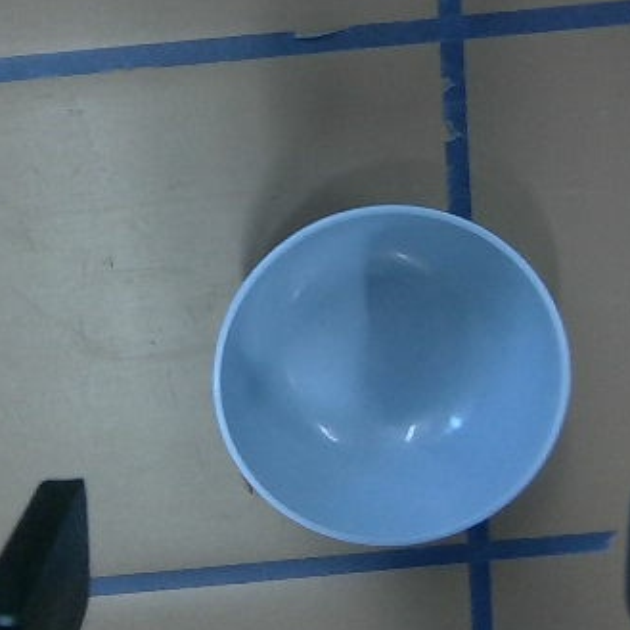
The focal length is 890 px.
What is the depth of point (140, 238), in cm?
38.4
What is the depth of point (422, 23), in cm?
36.5
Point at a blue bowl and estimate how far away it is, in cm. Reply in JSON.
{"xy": [395, 376], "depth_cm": 38.7}
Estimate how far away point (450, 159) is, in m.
0.378
